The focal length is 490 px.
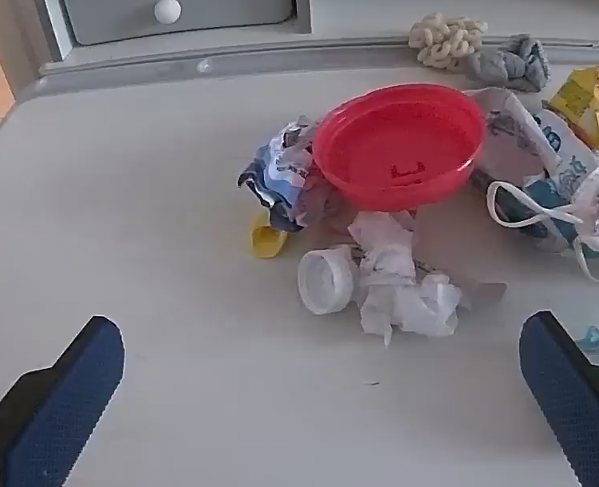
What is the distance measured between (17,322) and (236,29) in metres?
0.33

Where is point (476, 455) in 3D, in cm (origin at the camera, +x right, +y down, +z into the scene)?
(7.5, 9.4, 18.9)

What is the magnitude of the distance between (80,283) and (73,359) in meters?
0.19

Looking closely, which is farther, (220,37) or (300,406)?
(220,37)

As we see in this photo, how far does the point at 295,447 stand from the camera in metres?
0.20

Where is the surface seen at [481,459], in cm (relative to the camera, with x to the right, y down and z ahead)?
(7.7, 9.6, 18.8)

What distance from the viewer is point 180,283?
0.847 ft

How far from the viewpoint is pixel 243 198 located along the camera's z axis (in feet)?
0.97

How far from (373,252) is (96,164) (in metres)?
0.21

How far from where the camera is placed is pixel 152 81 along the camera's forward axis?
394 mm

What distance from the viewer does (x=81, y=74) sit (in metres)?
0.41

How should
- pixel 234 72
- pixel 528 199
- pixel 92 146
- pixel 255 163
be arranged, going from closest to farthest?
pixel 528 199
pixel 255 163
pixel 92 146
pixel 234 72

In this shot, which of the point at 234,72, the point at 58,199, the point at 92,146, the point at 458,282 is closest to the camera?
the point at 458,282

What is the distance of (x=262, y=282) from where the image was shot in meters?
0.26

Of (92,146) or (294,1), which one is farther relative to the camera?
(294,1)

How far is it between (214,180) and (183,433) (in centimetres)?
16.1

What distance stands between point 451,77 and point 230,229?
0.22m

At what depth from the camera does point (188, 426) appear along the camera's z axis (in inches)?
8.16

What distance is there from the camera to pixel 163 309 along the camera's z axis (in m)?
0.25

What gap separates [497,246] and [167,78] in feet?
0.98

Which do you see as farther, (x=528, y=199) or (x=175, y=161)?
(x=175, y=161)

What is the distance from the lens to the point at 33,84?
0.41 m

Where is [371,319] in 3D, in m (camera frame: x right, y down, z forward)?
(0.033, 0.035, 0.221)
